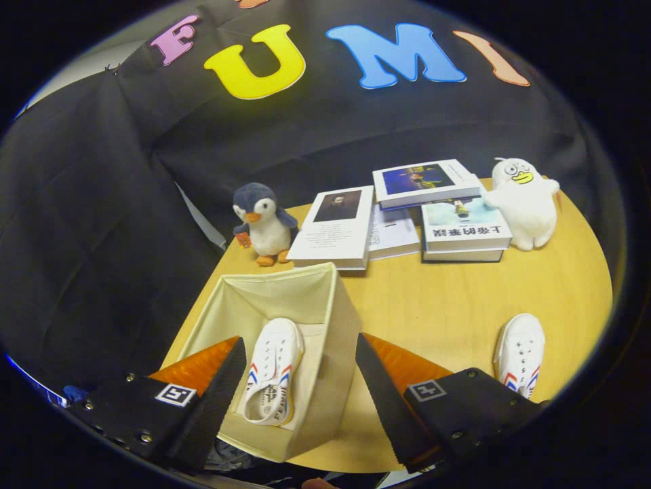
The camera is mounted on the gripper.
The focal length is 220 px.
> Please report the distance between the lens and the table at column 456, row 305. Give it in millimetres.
325 mm
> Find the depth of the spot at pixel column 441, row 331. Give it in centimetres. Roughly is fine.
30 cm
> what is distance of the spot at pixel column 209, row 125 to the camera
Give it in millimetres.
652 mm
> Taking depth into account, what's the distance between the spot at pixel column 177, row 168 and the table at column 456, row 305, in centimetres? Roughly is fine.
114 cm
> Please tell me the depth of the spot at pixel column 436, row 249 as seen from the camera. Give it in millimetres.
382 mm
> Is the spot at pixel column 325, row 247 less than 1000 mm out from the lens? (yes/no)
yes
